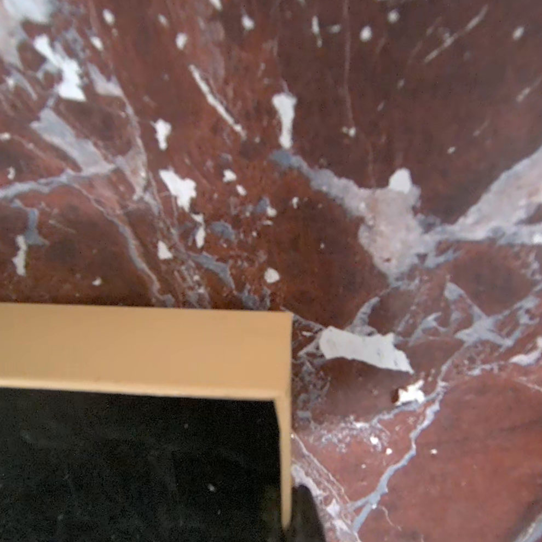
[request] Does the ray from the fingers go within 3.3 cm of the box seen at column 47, row 350?
[reply] no
[request] Find the depth of the box seen at column 47, row 350.
[reply] 7.8 cm
